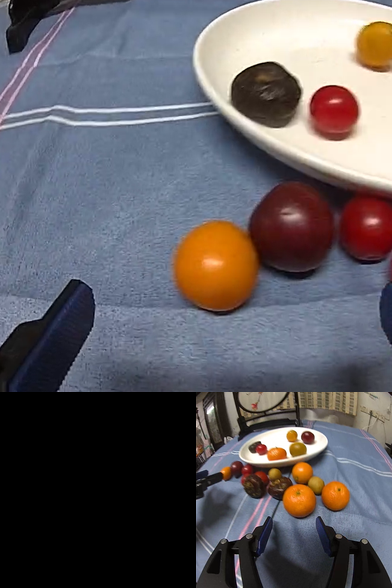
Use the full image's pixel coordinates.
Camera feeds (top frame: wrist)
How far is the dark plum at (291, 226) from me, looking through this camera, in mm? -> Looks like 152 millimetres.
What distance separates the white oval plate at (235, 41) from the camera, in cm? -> Around 28.2 centimetres.
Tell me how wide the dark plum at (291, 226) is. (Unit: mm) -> That'd be about 38 millimetres.
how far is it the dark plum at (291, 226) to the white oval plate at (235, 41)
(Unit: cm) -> Looks like 18.7 centimetres.
